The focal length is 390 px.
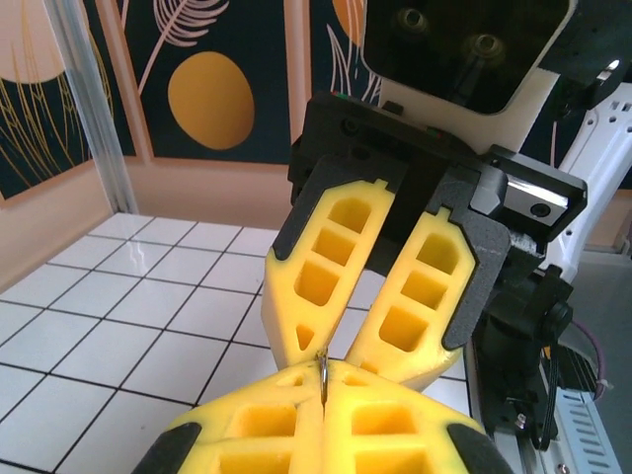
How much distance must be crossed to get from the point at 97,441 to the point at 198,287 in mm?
258

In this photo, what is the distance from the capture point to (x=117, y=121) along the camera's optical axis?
809 millimetres

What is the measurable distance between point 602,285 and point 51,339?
811 millimetres

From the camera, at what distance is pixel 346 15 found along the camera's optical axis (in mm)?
615

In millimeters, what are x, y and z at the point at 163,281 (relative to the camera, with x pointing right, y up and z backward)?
(-245, -69, -633)

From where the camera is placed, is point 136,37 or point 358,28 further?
point 136,37

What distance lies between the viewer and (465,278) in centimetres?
11.0

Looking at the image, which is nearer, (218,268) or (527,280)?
(527,280)

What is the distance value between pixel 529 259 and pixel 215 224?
2.331 feet

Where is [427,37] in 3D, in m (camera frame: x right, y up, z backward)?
(0.029, 0.052, -0.100)

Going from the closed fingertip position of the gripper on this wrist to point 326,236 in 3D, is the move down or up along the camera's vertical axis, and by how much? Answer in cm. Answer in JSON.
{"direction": "up", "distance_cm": 3.5}

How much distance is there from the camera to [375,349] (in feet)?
0.330

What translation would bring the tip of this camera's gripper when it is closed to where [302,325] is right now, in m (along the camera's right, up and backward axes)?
(-0.004, 0.011, -0.011)

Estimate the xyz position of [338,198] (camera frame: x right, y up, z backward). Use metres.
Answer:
(0.007, 0.012, -0.119)

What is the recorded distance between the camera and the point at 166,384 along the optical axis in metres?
0.462

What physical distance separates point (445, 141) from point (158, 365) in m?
0.466

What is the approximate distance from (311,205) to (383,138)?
36mm

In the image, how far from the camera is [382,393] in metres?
0.074

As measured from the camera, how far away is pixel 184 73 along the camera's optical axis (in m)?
0.725

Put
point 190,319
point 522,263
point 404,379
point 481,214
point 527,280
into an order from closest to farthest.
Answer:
point 404,379
point 481,214
point 522,263
point 527,280
point 190,319

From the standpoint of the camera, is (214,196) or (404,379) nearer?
(404,379)

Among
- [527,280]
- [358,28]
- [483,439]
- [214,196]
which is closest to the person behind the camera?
[483,439]

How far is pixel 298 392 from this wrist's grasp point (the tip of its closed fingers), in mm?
20

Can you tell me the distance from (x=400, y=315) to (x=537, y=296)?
13.38 inches

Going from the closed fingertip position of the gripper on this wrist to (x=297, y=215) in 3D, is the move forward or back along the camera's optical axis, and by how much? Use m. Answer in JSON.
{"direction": "forward", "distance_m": 0.023}

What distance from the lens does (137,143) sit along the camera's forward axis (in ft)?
2.705

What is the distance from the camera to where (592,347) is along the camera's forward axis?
1.626 feet
